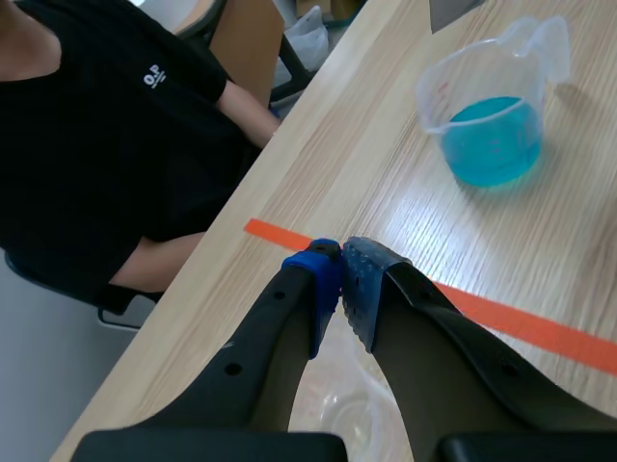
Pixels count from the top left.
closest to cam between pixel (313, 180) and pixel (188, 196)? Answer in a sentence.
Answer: Pixel (313, 180) is closest.
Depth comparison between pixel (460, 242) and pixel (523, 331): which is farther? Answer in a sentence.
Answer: Pixel (460, 242) is deeper.
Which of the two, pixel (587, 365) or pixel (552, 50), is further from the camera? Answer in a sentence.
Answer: Pixel (552, 50) is the more distant one.
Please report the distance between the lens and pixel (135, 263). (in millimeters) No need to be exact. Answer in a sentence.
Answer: I'd say 570 mm.
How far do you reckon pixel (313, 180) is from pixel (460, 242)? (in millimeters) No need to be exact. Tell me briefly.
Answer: Straight line: 193 mm.
